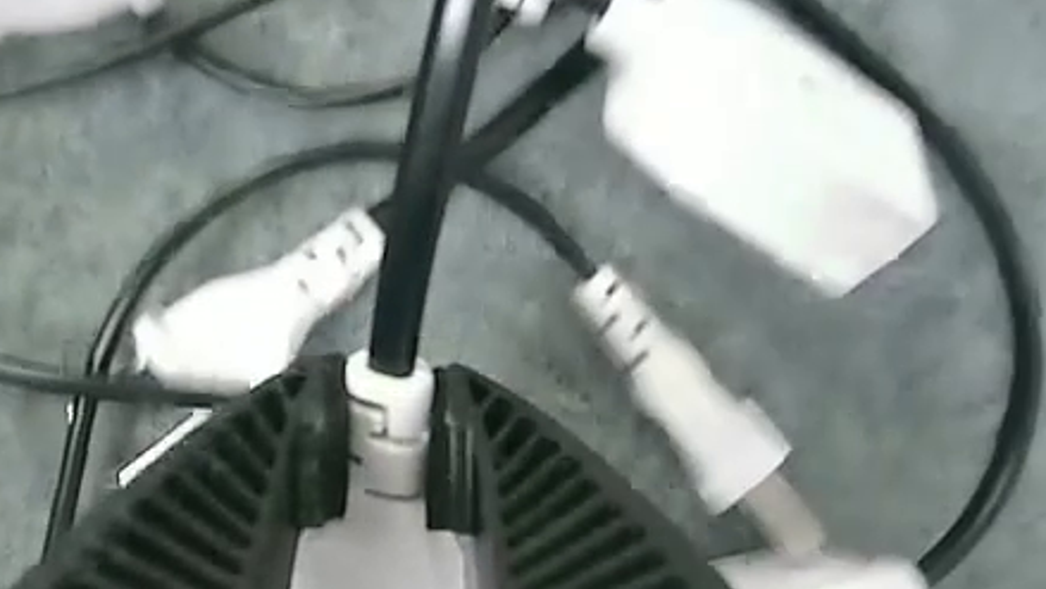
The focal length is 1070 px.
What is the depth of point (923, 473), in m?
0.187
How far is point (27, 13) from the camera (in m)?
0.154
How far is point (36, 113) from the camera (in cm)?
16.3
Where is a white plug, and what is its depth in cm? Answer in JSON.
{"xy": [766, 137], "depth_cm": 15.6}
